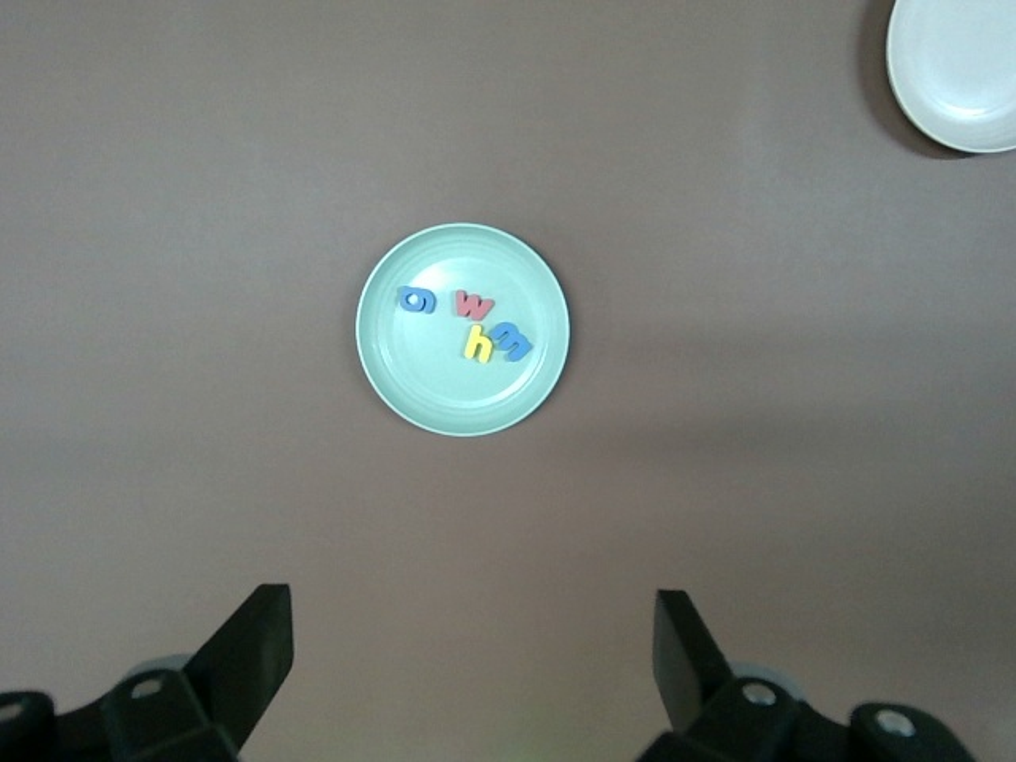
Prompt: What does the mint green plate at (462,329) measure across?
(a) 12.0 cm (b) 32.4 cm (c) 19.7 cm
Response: (c)

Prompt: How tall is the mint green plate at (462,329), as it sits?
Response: 2.1 cm.

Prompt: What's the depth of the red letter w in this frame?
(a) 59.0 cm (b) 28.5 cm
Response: (a)

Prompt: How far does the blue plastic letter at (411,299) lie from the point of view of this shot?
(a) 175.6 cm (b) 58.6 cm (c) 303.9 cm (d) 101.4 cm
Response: (b)

